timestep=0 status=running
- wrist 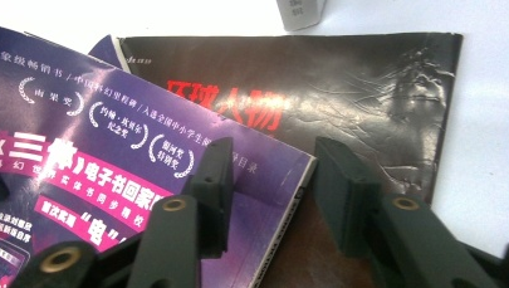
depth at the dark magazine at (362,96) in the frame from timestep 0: 4.3 inches
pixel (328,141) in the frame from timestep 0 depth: 3.7 inches
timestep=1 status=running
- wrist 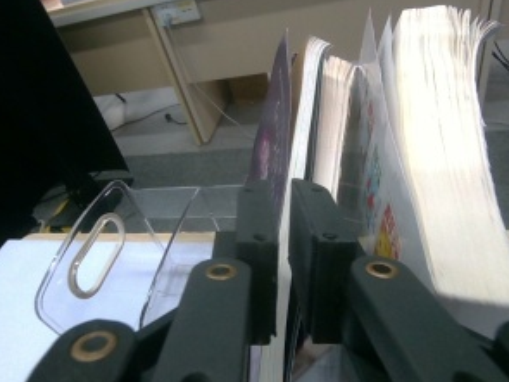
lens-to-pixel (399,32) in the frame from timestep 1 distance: 7.1 inches
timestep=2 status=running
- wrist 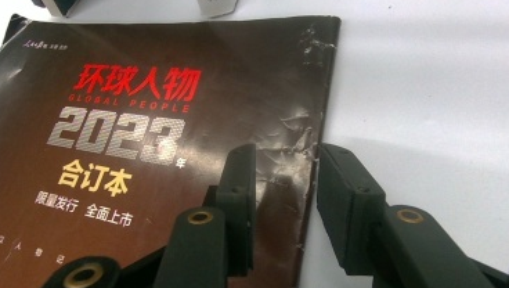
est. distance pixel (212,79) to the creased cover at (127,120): 1.9 inches
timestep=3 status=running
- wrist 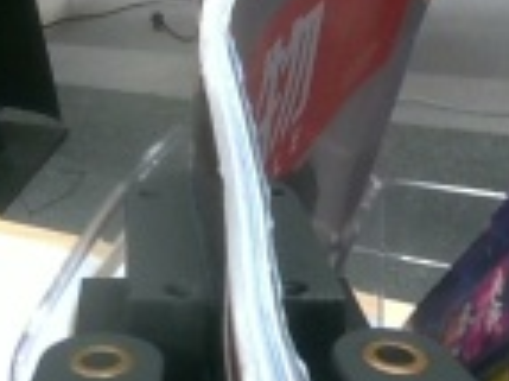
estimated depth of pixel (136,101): 70.8 inches
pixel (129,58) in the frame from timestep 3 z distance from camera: 76.8 inches
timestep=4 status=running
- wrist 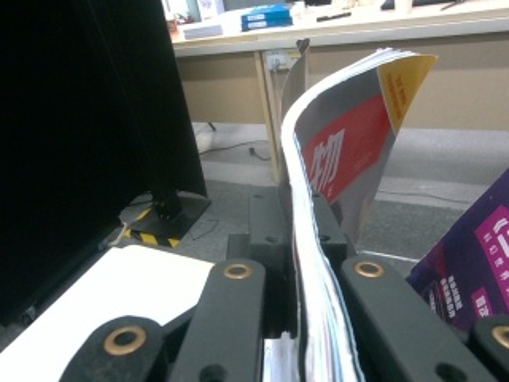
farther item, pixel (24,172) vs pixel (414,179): pixel (414,179)
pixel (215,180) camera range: 75.3 inches
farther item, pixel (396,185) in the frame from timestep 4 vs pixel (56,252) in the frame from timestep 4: pixel (396,185) in the frame from timestep 4
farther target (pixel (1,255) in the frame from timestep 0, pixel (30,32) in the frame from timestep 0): pixel (30,32) in the frame from timestep 0
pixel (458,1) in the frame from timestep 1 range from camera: 47.6 inches
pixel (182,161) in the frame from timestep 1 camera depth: 69.0 inches
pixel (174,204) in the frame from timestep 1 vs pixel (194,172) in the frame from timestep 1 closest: pixel (174,204) in the frame from timestep 1
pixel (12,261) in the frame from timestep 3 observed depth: 19.1 inches
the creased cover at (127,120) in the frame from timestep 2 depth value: 5.9 inches
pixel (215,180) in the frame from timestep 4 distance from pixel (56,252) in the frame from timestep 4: 33.8 inches
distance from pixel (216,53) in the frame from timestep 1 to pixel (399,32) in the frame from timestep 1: 54.9 inches
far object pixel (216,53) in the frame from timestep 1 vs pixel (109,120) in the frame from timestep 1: pixel (109,120) in the frame from timestep 1
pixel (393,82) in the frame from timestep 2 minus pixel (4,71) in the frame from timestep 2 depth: -2.9 inches
